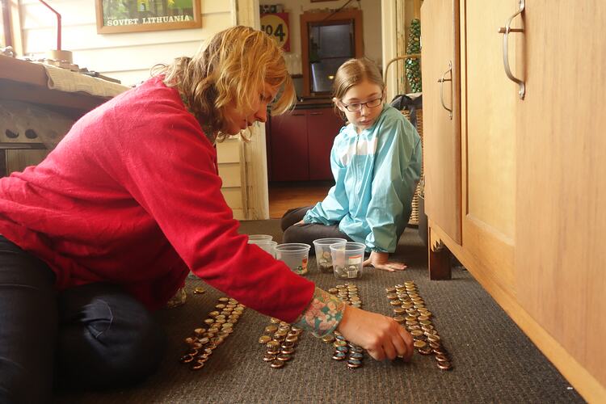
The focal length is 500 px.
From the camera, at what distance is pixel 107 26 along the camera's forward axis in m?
3.29

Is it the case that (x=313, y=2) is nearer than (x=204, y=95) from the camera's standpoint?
No

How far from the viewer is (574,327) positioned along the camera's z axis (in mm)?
573

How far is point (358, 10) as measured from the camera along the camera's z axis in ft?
19.4

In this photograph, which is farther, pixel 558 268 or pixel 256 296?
pixel 256 296

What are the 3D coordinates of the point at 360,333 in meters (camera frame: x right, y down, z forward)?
(0.10, 0.23, 0.89)

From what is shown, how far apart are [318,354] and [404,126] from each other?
1.20 meters

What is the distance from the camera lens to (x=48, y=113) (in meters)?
2.17

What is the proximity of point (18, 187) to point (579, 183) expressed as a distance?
40.3 inches

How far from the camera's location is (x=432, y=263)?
1.67m

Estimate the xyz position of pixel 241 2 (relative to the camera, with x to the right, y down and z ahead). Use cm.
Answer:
(-38, -126, 313)

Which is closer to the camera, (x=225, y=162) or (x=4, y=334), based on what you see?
(x=4, y=334)

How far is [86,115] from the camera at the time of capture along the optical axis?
3.42 feet

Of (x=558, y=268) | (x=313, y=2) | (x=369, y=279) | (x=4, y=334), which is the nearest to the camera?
(x=558, y=268)

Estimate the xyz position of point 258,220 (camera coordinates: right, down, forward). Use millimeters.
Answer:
(-297, 120, 3297)

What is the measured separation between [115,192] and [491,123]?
29.4 inches

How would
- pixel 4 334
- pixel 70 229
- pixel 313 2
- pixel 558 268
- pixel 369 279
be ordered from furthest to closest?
pixel 313 2
pixel 369 279
pixel 70 229
pixel 4 334
pixel 558 268

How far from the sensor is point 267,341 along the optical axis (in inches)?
46.3

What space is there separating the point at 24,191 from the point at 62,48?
272 centimetres

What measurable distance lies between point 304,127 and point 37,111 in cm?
382

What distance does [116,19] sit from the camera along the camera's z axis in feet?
10.8

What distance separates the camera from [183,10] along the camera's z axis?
10.5ft

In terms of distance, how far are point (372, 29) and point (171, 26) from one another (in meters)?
3.38
